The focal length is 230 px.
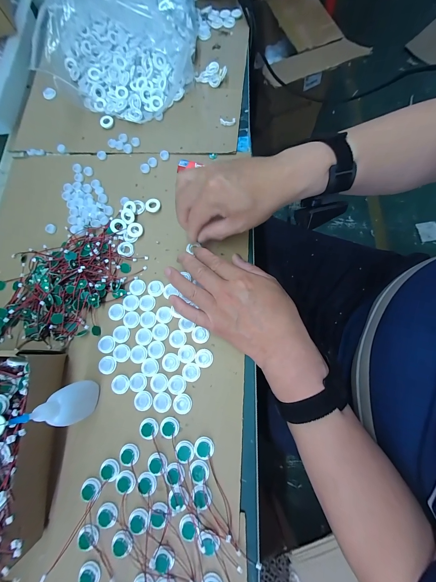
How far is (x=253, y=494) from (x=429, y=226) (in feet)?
4.30

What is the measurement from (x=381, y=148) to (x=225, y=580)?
52.6 cm

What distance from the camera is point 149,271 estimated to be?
0.34 metres

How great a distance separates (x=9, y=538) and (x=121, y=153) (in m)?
0.49

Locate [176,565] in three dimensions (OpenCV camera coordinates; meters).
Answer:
(-0.045, 0.291, 0.246)

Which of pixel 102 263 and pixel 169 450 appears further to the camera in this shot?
pixel 102 263

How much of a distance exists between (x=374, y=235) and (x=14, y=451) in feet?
4.29

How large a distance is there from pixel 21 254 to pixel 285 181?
1.305 ft

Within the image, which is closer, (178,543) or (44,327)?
(178,543)

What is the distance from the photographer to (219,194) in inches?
9.91

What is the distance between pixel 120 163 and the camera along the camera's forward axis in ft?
1.26

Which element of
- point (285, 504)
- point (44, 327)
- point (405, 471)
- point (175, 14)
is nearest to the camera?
point (405, 471)

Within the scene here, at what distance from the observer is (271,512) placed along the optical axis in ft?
2.15

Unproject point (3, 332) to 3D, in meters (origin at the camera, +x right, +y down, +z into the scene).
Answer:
(-0.300, 0.058, 0.324)

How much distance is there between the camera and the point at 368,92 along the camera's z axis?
4.167 ft

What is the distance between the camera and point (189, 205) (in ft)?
0.94

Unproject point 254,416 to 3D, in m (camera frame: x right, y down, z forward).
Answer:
(0.044, 0.152, 0.281)

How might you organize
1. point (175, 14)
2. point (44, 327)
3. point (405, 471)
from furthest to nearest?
point (175, 14) → point (44, 327) → point (405, 471)

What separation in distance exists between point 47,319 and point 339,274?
49.5 cm

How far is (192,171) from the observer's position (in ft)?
0.94

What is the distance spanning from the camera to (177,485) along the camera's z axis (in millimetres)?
261

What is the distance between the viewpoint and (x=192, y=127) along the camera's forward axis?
1.274 feet

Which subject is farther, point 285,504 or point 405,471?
point 285,504
